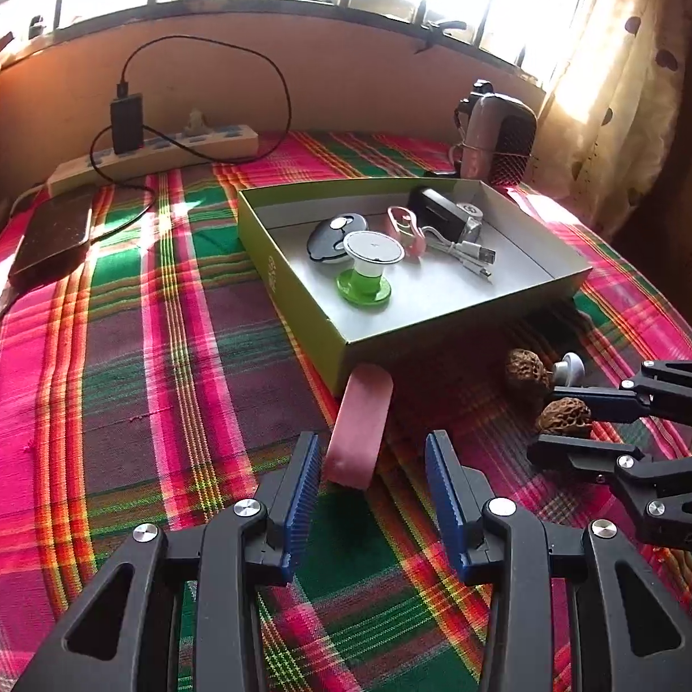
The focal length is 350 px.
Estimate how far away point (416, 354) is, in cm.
16.7
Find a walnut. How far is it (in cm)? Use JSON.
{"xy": [568, 417], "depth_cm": 14.4}
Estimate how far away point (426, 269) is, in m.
0.24
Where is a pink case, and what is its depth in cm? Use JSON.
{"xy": [351, 456], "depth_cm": 11.6}
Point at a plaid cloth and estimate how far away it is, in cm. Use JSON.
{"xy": [150, 382], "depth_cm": 13.8}
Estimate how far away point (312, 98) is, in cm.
41.9
